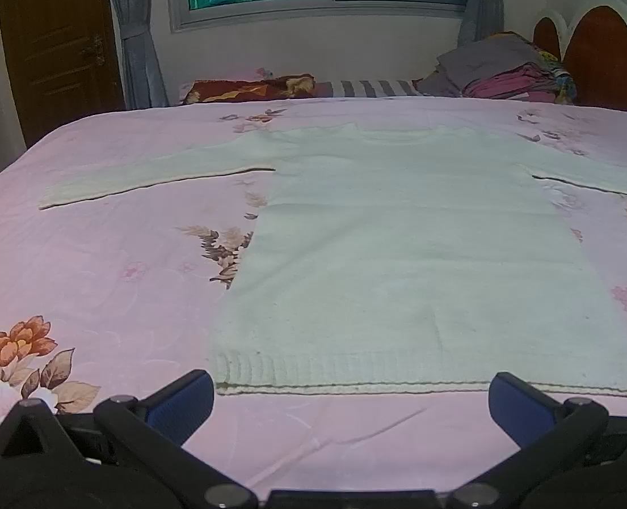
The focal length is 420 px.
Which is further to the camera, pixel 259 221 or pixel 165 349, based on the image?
pixel 259 221

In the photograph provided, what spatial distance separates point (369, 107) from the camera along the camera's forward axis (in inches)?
32.10

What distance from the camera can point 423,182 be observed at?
0.533m

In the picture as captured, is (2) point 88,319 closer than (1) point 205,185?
Yes

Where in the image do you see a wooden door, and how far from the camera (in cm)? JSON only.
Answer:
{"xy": [57, 15], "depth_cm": 180.9}

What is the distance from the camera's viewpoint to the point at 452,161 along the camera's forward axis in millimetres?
586

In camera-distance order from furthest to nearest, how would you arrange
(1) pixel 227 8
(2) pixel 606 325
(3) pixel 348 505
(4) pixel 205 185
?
(1) pixel 227 8, (4) pixel 205 185, (2) pixel 606 325, (3) pixel 348 505

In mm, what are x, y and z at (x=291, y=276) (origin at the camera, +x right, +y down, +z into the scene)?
(-20, 20, 387)

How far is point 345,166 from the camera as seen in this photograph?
1.909ft

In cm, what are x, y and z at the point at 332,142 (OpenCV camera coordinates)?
(2.9, -18.1, 66.2)

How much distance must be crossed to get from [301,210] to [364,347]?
21.7 cm

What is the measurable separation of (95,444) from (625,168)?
797mm

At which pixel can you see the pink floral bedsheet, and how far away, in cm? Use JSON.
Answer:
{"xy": [97, 281], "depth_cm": 40.2}

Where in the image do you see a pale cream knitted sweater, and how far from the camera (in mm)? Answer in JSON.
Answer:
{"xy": [415, 253], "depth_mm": 405}

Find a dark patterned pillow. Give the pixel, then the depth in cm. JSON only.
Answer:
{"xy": [250, 89], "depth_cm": 171.9}

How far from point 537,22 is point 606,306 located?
7.385 ft

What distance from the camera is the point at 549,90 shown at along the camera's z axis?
148.5cm

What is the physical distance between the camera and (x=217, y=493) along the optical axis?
0.059 meters

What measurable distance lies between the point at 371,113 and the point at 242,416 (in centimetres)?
66.1

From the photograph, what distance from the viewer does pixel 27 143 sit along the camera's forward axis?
88.05 inches

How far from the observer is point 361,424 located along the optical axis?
258mm
